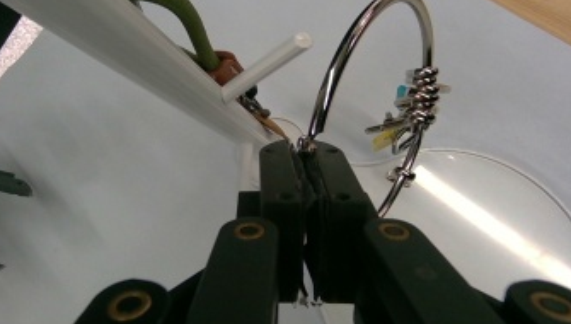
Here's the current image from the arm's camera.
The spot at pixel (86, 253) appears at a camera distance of 32.8 centimeters.
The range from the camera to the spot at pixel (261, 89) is 31.3 centimeters.
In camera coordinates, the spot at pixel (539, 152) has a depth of 25.7 centimeters.
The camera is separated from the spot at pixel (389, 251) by 6.7 centimeters.
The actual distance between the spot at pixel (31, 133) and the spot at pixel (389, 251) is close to 41.0 centimeters.
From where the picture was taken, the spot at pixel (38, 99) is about 36.9 centimeters away.
